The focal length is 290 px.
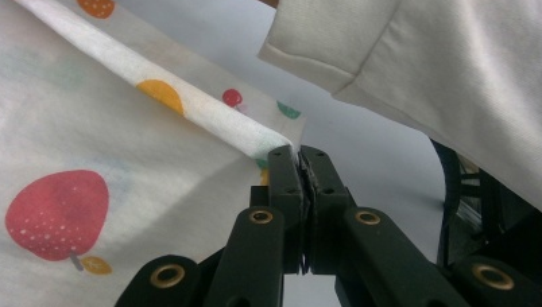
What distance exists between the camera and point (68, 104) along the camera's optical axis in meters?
0.164

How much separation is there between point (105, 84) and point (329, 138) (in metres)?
0.160

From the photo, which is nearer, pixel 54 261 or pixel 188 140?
pixel 54 261

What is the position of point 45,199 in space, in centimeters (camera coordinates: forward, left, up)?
(14.3, 11.1, -2.3)

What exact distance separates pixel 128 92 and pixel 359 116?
185 mm

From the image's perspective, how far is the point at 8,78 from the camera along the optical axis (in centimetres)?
15.8

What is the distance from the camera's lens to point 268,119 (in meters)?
0.216

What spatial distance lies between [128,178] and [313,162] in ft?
0.369

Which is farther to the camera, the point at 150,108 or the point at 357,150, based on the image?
the point at 357,150

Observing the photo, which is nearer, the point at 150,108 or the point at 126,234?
the point at 126,234

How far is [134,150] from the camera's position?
168 millimetres

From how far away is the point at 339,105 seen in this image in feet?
0.840

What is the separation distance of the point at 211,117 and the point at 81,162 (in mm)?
80

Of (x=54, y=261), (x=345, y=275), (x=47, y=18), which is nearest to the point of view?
(x=345, y=275)

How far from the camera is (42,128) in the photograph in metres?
0.154

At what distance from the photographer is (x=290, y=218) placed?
81 mm

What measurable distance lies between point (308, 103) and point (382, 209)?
101 mm

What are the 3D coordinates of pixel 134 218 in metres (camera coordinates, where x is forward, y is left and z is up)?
(0.154, 0.072, -0.034)

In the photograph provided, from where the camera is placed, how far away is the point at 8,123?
149 millimetres

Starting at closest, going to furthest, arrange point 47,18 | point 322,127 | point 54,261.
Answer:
1. point 54,261
2. point 47,18
3. point 322,127

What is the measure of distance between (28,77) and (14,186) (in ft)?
0.211

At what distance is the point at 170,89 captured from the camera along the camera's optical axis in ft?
0.483

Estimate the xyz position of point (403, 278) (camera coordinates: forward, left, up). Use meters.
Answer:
(0.053, -0.024, -0.023)
